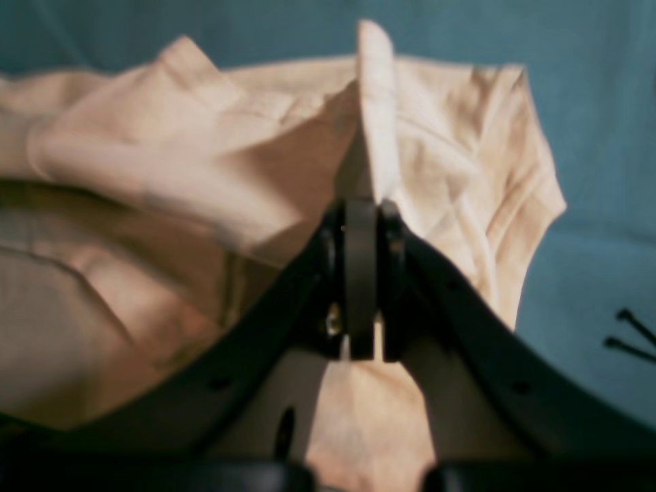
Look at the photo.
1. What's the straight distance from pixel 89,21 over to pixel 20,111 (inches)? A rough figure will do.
2 in
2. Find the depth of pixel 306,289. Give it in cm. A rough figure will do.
8 cm
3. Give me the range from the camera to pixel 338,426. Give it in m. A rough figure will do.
0.19 m
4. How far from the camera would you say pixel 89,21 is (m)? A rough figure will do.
0.22 m
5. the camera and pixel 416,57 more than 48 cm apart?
no
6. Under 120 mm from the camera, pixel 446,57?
no
